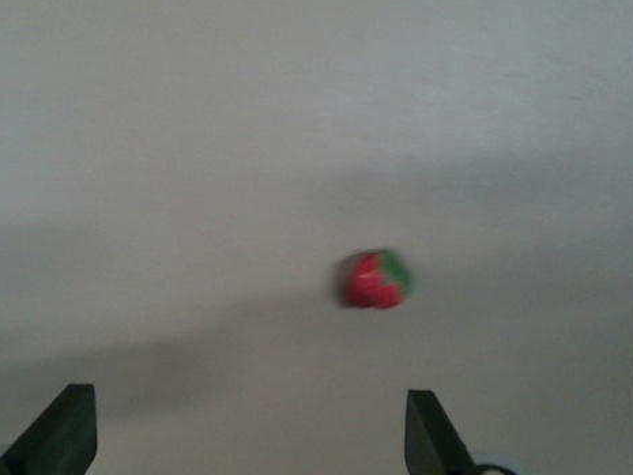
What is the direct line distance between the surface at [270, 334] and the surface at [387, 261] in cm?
7.5 cm.
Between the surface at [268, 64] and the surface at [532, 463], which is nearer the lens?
The surface at [268, 64].
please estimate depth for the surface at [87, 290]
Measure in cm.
26.7 cm.
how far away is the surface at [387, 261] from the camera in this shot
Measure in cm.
28.0 cm.
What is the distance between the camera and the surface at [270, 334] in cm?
29.2 cm.
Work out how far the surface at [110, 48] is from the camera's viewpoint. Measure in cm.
25.6 cm.
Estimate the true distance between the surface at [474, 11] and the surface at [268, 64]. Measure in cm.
12.2 cm.
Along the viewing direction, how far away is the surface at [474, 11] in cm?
29.8 cm.
